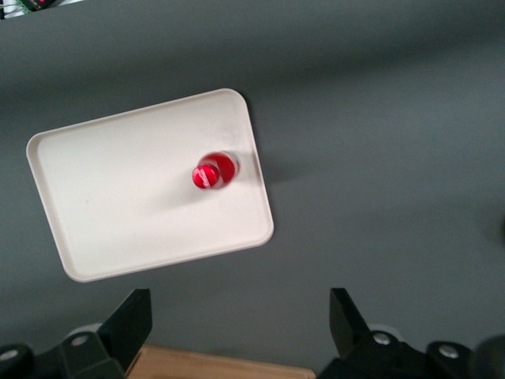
How long is the tray, in metres? Number only.
0.378

Can the hand, opened 0.1 m, get around the tray? (yes/no)
No

Between the tray and the coke bottle, which is nearer the lens?
coke bottle

